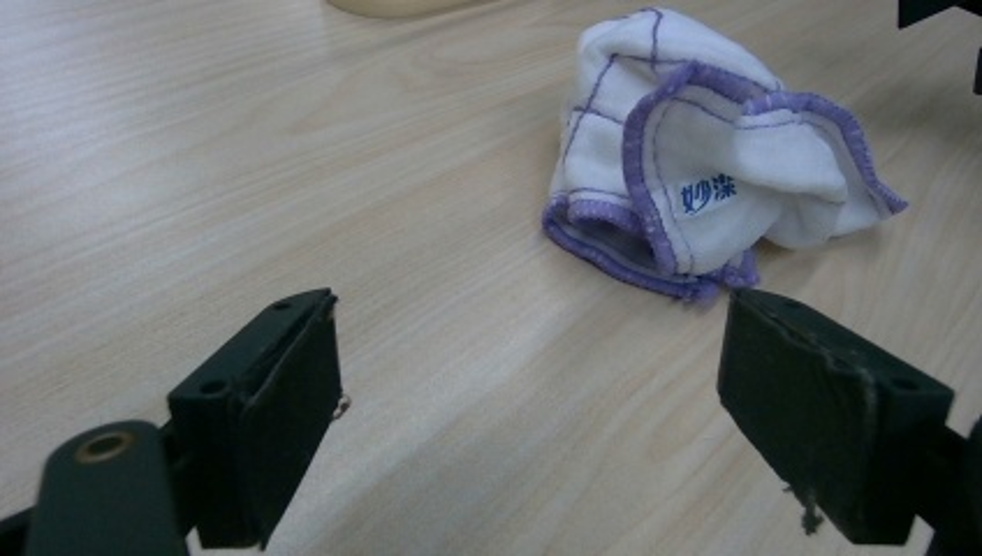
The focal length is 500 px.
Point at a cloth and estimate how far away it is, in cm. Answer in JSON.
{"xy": [714, 161], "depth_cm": 15.2}
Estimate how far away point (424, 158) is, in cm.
20.4
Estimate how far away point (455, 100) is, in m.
0.231
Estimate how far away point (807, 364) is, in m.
0.071
